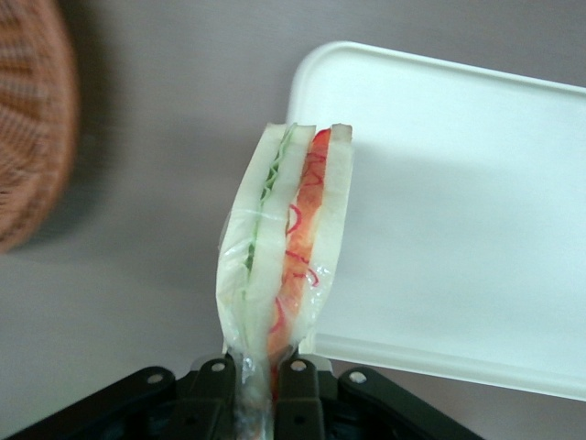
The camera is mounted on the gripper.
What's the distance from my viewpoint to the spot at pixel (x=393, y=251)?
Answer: 304 mm
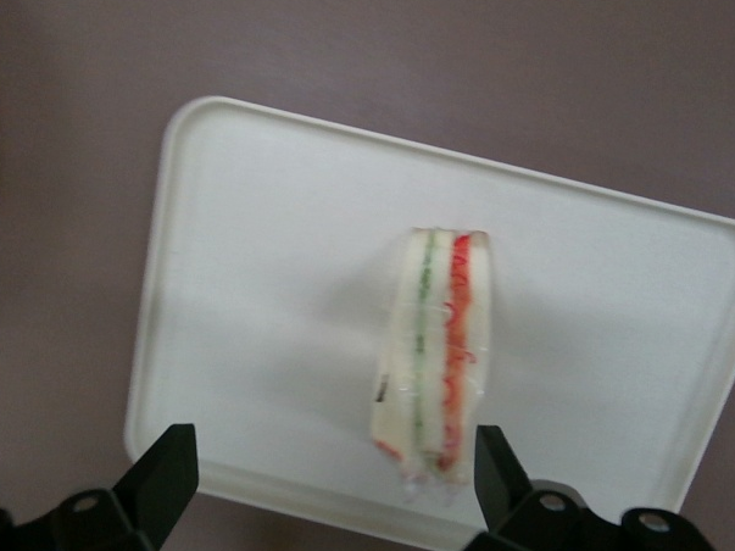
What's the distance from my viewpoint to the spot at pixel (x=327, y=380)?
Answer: 320 mm
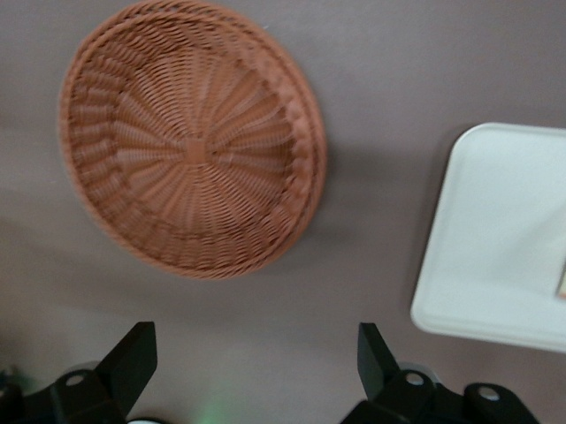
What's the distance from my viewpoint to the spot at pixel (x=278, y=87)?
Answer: 351 mm
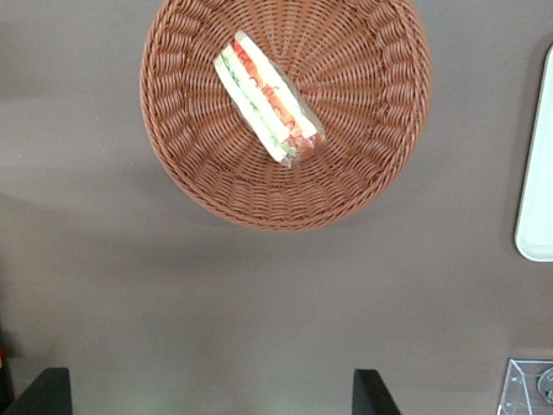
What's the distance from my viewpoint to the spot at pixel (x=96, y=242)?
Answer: 600 mm
